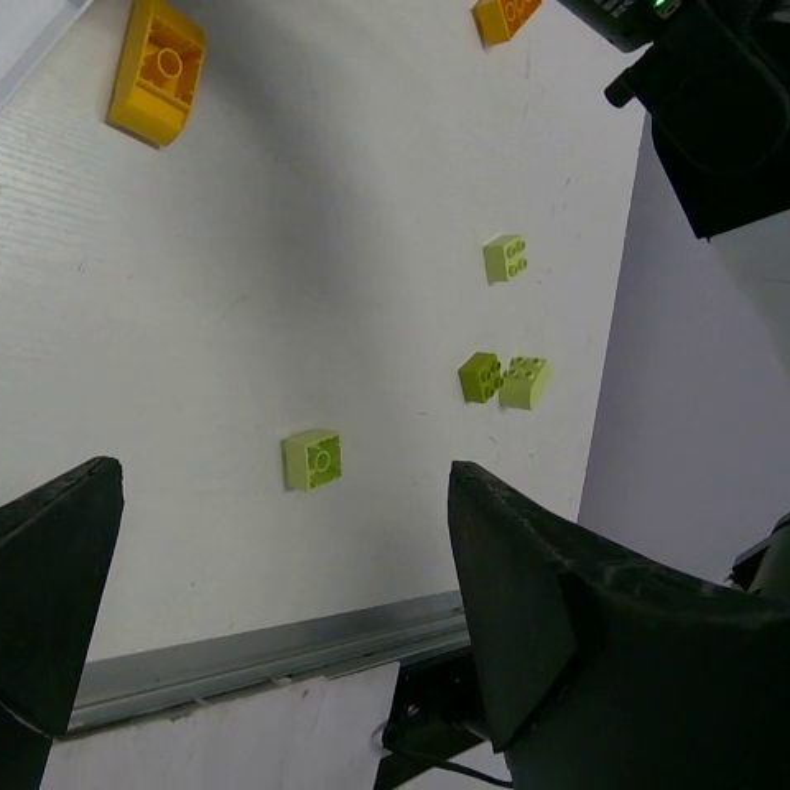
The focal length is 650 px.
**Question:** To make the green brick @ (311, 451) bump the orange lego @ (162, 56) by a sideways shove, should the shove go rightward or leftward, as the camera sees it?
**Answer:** Leftward

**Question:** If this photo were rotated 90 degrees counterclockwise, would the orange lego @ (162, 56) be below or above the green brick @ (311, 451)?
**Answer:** Below

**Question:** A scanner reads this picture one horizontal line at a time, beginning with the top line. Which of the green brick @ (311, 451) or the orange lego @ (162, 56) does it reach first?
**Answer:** The orange lego

